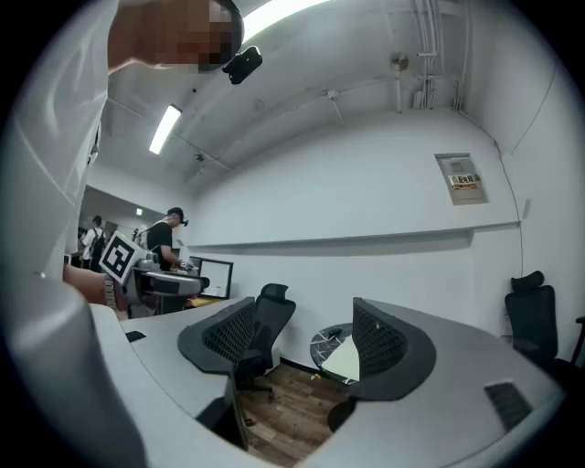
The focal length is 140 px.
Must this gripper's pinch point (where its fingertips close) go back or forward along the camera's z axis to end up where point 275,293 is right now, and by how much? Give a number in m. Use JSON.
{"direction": "forward", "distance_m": 1.141}

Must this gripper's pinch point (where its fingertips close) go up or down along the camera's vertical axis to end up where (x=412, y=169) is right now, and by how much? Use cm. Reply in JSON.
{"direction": "up", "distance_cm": 63.0}

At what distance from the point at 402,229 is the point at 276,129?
2.09m

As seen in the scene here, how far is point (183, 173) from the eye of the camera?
3090 mm

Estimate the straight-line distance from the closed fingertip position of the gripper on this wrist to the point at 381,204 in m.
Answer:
1.27

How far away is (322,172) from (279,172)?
2.213ft

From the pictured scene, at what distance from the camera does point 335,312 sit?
1.18m

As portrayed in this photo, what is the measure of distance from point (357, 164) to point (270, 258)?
1.50 meters

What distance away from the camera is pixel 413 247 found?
0.98 metres

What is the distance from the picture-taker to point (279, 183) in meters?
1.79

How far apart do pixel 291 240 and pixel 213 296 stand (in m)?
1.12

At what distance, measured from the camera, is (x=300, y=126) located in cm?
172.7

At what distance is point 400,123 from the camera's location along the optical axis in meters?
1.12

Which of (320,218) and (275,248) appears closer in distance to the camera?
(320,218)

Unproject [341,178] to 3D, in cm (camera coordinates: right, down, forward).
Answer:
(44.8, -55.3, 135.1)

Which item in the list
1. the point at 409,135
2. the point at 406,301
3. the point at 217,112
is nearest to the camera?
the point at 406,301

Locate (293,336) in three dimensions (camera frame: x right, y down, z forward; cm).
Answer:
(-5.0, 116.2, 130.5)

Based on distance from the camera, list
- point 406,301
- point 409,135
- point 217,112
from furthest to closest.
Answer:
point 217,112
point 409,135
point 406,301

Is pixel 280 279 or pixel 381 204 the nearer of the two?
pixel 381 204

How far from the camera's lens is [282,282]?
5.076ft

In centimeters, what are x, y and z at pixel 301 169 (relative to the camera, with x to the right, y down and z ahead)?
(3.5, -78.7, 165.7)

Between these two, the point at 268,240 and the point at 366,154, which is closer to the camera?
the point at 366,154

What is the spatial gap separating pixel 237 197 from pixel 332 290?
2.06 metres

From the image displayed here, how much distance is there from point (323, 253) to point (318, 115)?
1.80 meters

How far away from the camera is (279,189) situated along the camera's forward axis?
176.1cm

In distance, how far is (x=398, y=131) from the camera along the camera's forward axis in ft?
3.69

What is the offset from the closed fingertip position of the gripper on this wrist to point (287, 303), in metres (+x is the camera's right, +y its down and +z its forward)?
(-0.092, 0.591, 1.053)
